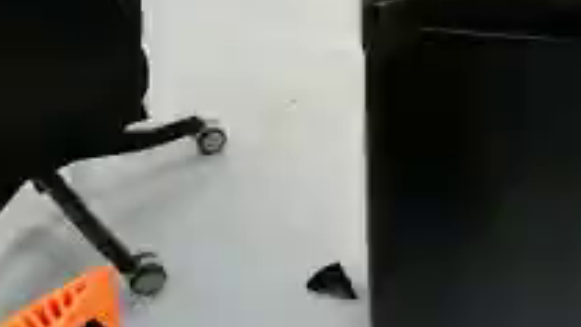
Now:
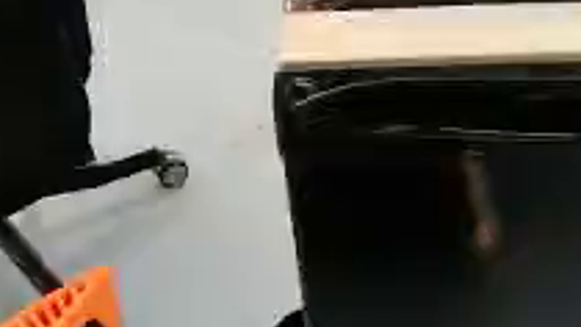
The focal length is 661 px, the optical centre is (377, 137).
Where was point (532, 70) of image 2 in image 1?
out of view
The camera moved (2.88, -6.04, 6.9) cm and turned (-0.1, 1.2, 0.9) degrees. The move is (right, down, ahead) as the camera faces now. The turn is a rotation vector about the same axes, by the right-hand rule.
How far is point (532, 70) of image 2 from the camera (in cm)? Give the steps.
Same point in image 1: out of view, so can't triangulate
Depth ≈ 32.7 cm
